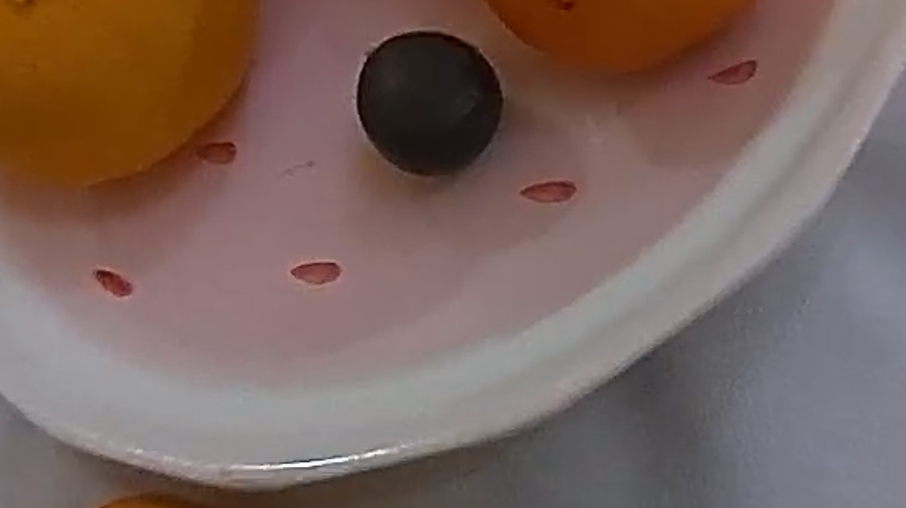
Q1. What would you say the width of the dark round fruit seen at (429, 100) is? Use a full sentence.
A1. The span of the dark round fruit seen at (429, 100) from edge to edge is 0.022 metres.

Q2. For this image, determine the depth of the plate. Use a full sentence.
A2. Along the camera's viewing axis, the plate is 0.162 metres out.

